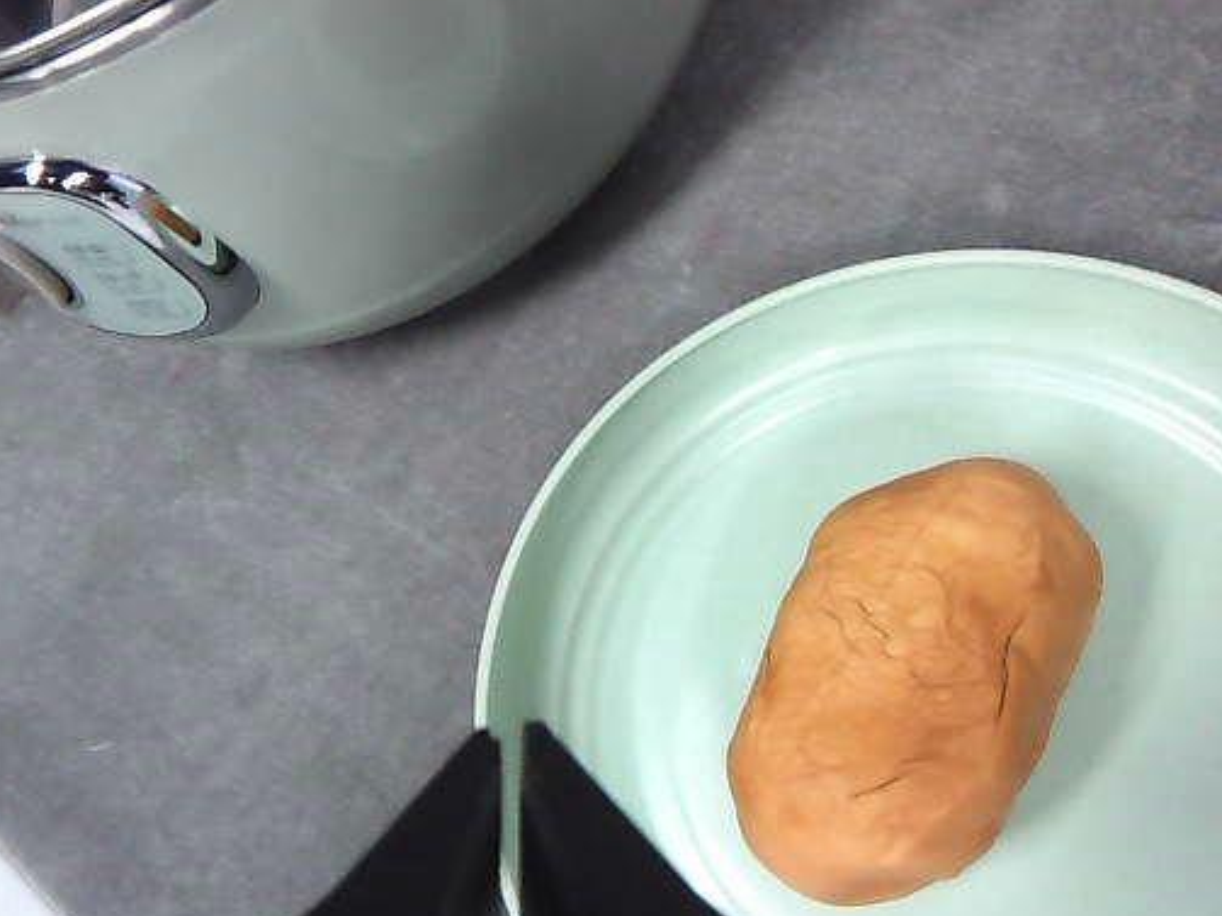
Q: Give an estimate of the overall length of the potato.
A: 0.089m.
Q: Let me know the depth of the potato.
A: Looks like 0.195m.
